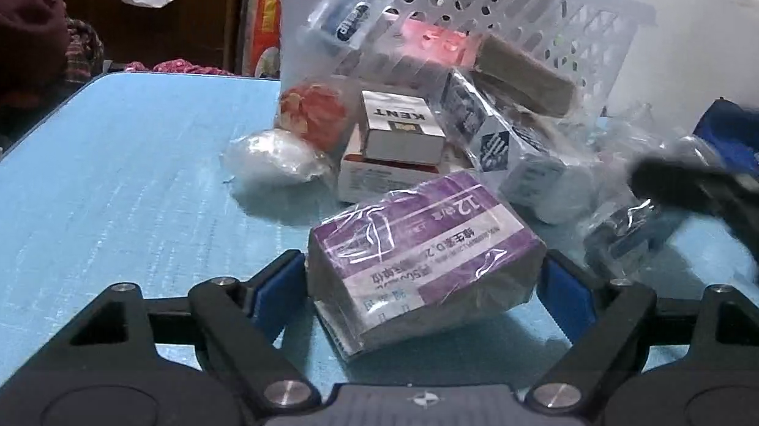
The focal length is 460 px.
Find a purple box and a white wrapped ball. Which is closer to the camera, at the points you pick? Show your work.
Purple box: at (427, 259), depth ≈ 12.9 cm
White wrapped ball: at (274, 158), depth ≈ 20.1 cm
Compare the depths: 12.9 < 20.1
Closer to the camera: purple box
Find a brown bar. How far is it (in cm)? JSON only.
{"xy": [528, 76], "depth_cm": 23.0}
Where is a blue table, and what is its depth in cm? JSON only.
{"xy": [115, 186], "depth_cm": 19.1}
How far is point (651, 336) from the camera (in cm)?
8.8
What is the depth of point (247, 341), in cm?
7.5
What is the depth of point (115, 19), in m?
1.902
